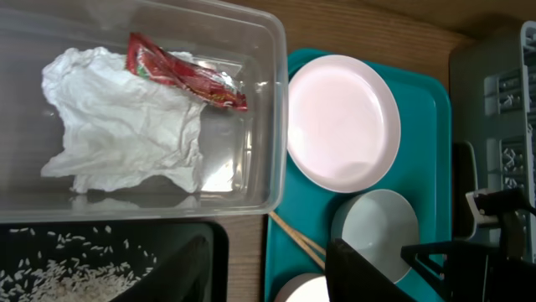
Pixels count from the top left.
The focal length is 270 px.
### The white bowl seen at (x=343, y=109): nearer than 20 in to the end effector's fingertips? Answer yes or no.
Yes

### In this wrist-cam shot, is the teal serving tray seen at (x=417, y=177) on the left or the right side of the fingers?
right

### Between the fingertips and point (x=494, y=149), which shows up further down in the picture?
The fingertips

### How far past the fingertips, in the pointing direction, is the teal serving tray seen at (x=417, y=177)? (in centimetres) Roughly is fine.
29

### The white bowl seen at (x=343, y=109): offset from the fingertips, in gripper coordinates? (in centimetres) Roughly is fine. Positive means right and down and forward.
(11, 4, 30)

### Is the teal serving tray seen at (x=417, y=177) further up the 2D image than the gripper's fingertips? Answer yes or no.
Yes

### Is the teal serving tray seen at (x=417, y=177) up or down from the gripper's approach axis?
down

